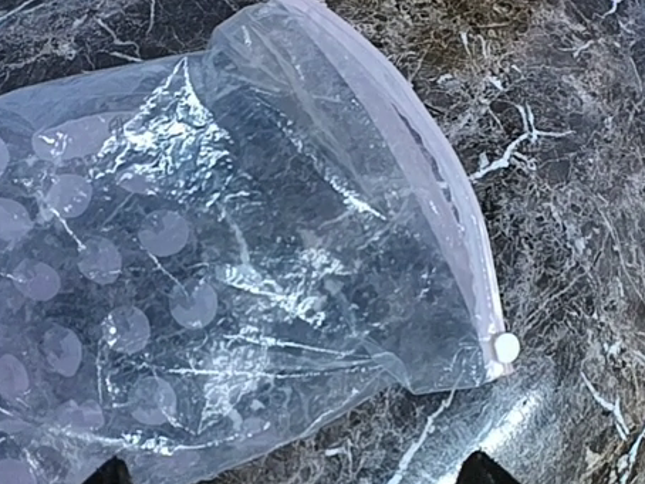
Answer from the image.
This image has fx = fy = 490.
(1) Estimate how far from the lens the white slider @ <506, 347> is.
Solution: Approximately 23.6 centimeters.
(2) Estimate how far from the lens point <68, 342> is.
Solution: Approximately 23.0 centimeters.
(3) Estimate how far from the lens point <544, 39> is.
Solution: Approximately 38.0 centimeters.
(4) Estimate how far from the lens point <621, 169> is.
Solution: Approximately 35.7 centimeters.
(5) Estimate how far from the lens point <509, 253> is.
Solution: Approximately 30.6 centimeters.
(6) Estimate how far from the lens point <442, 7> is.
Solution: Approximately 35.9 centimeters.
